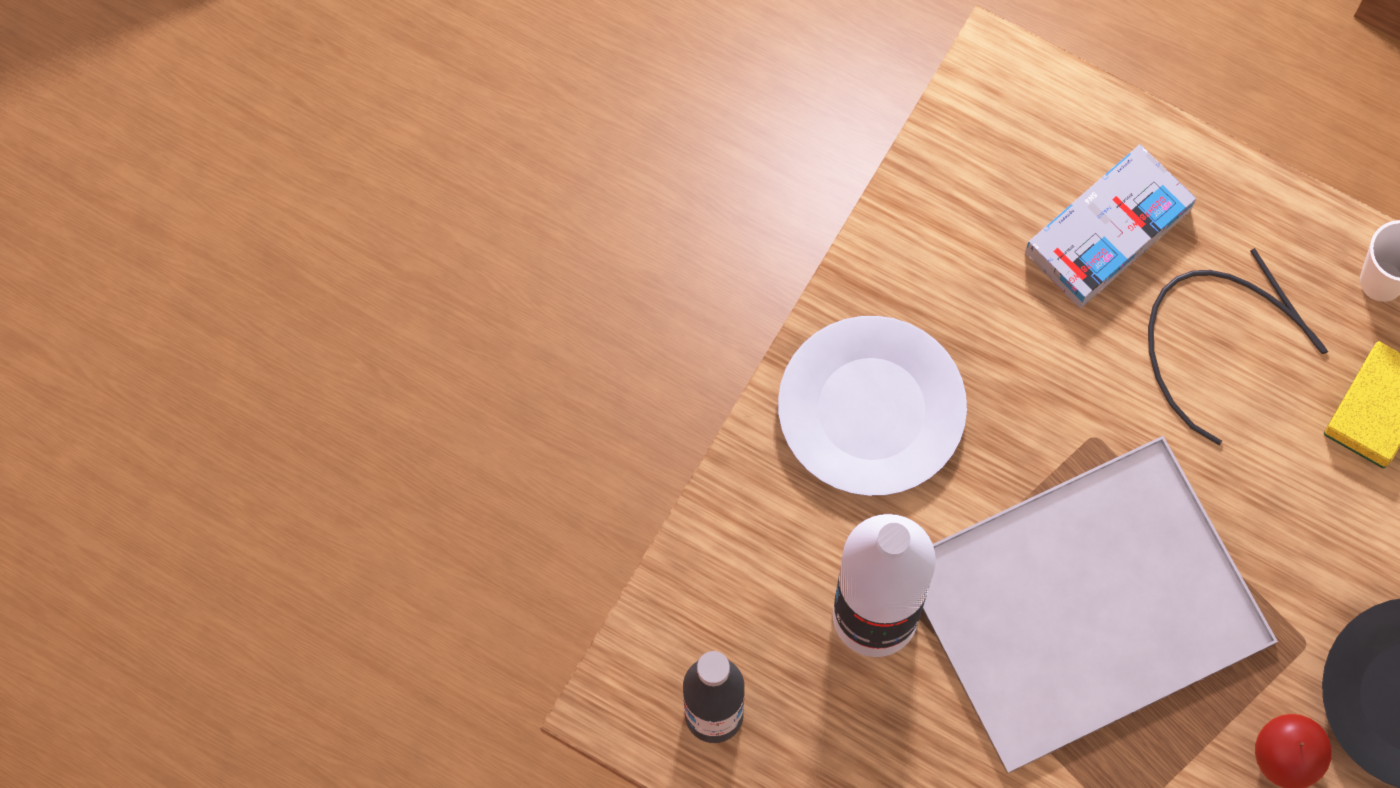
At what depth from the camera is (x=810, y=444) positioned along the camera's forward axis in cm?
275.5

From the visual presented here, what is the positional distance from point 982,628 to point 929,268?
39.8 centimetres

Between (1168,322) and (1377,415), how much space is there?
0.778ft

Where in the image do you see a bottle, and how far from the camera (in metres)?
(713, 698), 2.513 metres

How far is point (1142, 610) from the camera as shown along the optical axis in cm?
270.7

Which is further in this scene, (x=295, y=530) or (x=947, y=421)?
(x=295, y=530)

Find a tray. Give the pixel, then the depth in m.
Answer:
[1089,604], 2.710 m

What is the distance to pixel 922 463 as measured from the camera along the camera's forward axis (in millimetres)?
2747

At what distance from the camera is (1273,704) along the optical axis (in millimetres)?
2680

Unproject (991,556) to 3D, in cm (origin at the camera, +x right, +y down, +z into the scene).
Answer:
(30.1, 16.8, 272.6)

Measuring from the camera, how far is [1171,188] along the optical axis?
2814 mm

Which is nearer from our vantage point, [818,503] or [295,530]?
[818,503]

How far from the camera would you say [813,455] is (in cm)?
275.0

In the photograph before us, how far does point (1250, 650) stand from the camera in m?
2.694

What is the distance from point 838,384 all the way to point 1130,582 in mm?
367

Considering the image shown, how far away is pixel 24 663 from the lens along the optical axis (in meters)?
3.671

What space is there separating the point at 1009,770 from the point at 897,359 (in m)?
0.450

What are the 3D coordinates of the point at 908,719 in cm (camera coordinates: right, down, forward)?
(21.2, 33.1, 267.8)

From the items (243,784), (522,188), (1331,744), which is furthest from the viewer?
(522,188)
